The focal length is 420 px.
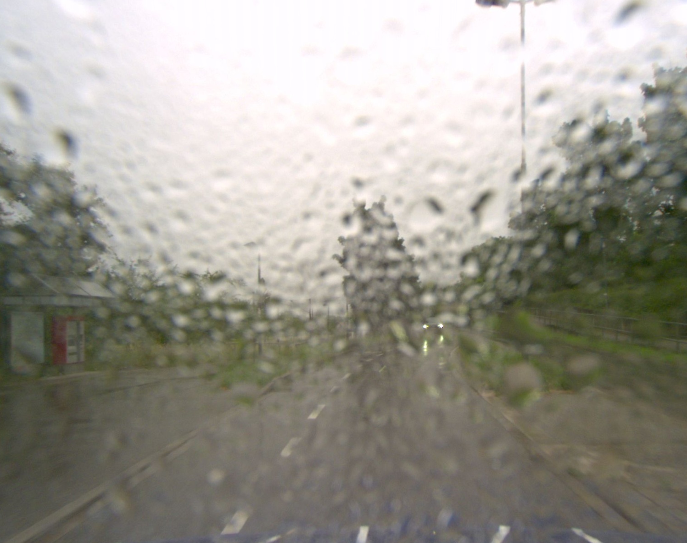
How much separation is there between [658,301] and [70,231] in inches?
896

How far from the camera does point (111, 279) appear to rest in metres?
22.2

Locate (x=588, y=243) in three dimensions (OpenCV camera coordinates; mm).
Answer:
(16536, -1768, 27459)

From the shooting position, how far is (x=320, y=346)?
1777cm

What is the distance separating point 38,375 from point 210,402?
7.74 m

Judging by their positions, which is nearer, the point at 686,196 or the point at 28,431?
the point at 28,431

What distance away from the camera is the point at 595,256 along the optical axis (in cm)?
2752

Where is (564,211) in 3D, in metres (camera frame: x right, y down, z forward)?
(15.51, -4.10, 28.81)

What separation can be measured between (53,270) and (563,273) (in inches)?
1695

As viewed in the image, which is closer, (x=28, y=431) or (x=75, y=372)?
(x=28, y=431)

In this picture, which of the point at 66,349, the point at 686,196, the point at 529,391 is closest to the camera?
the point at 529,391

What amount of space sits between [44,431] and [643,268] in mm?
35577

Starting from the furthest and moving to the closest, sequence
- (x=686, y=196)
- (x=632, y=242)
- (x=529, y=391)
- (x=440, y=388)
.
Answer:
1. (x=632, y=242)
2. (x=686, y=196)
3. (x=440, y=388)
4. (x=529, y=391)

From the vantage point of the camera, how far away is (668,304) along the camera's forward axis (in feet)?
55.7

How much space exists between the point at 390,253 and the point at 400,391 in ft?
74.5

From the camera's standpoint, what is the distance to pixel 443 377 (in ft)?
33.0

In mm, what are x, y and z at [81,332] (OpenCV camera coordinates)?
(-8641, 2107, 14172)

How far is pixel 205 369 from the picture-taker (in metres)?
16.4

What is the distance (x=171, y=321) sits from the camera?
2721 centimetres

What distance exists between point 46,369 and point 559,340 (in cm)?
2165

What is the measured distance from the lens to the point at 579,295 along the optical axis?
2763cm

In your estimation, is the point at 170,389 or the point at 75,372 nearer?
the point at 170,389

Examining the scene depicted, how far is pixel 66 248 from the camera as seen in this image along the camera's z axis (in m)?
13.7
